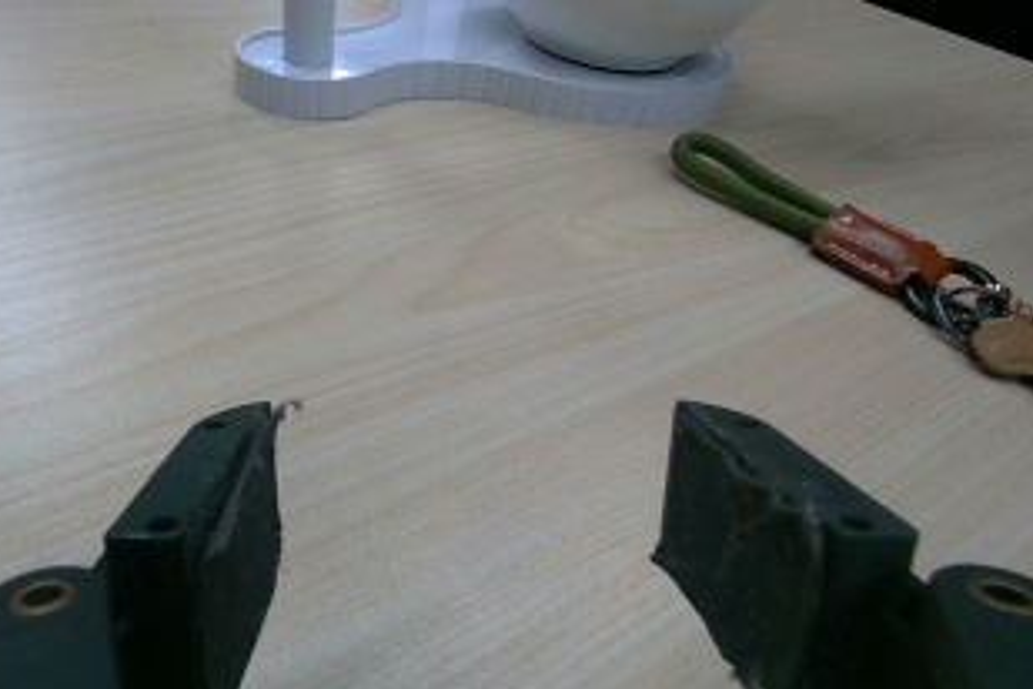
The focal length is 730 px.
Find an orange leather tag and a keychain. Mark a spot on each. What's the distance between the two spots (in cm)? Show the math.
Orange leather tag: at (864, 245), depth ≈ 24.1 cm
Keychain: at (977, 309), depth ≈ 22.4 cm
Gap across the image ≈ 3.4 cm
Depth gap = 24.1 − 22.4 = 1.7 cm
Straight-line distance = √(gap across the image² + depth gap²) = √(3.4² + 1.7²) = 3.8 cm
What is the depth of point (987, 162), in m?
0.34
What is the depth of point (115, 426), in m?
0.16
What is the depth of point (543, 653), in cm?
13.3
